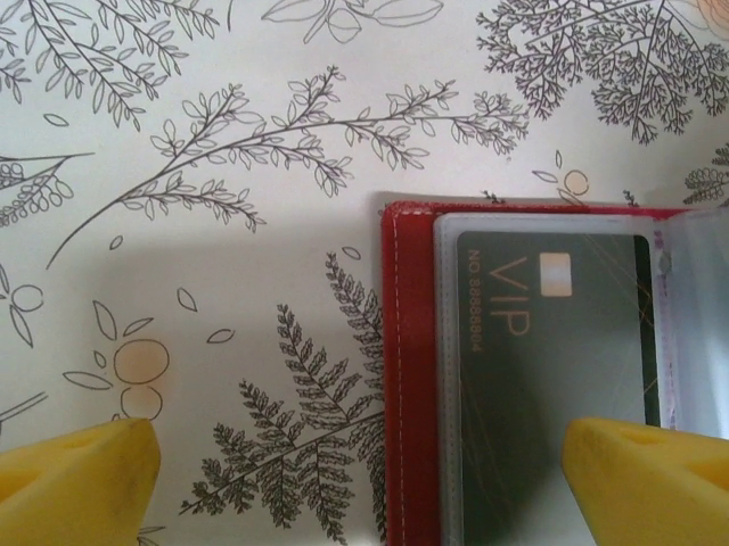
<question>depth check: the spot at pixel (172, 297) vs the spot at pixel (121, 461), which is farther</question>
<answer>The spot at pixel (172, 297).</answer>
<question>Looking at this photo, what's the depth of the spot at pixel (166, 96)?</question>
<answer>11.3cm.</answer>
<question>How much distance separates the camera from the spot at pixel (562, 300)?</question>
<answer>11.2cm.</answer>
<question>camera to the spot at pixel (451, 382) distance pls</question>
<answer>10.6cm.</answer>
<question>The spot at pixel (55, 432) is how far from the camera?</question>
<answer>10.3cm.</answer>
<question>How far is the spot at pixel (281, 320) from where the picture was taken?</question>
<answer>11.3cm.</answer>
